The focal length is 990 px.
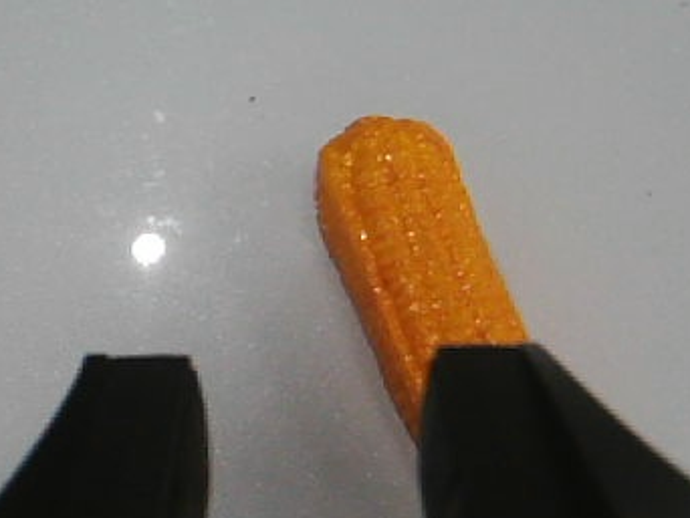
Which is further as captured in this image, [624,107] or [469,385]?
[624,107]

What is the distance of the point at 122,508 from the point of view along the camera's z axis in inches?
3.45

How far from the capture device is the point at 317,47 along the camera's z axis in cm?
37.5

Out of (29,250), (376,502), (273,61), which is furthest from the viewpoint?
(273,61)

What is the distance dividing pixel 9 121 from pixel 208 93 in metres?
0.08

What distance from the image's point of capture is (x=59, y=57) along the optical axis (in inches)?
15.08

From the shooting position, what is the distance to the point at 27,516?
0.09 m

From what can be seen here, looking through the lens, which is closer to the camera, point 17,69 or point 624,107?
point 624,107

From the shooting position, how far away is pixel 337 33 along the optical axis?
0.38 m

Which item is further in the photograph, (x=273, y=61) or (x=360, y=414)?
(x=273, y=61)

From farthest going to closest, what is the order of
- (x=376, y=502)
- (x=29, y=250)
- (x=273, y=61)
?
(x=273, y=61) → (x=29, y=250) → (x=376, y=502)

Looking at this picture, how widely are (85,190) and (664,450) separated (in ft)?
0.68

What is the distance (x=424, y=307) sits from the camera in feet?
0.91

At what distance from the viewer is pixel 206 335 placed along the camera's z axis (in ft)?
1.06

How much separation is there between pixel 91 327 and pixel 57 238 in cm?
3.8

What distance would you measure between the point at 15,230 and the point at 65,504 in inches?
10.85

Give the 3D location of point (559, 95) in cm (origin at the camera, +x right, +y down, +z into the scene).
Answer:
(7.7, -5.8, 35.5)

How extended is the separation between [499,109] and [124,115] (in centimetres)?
13.9

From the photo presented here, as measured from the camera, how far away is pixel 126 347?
12.70 inches

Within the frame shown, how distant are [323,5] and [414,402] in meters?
0.18

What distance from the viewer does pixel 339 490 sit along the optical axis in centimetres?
29.7

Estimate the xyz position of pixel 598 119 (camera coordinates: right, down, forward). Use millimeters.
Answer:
(88, -49, 349)

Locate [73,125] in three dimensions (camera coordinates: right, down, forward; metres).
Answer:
(-0.102, -0.050, 0.367)
